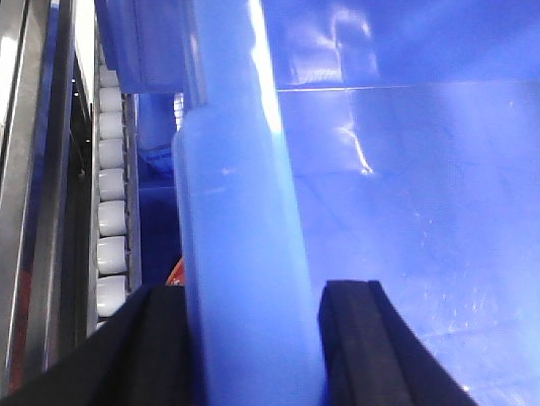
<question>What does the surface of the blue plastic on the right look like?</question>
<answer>Smooth and glossy, with bright reflections</answer>
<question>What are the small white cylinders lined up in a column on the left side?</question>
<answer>Rollers</answer>
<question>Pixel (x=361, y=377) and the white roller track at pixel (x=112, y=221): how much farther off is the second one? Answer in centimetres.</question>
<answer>About 35.9 cm</answer>
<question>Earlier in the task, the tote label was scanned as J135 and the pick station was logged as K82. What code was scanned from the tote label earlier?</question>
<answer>J135</answer>
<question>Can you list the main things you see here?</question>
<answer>Blue plastic bins, white rollers, metal rails, dark gripper tips</answer>
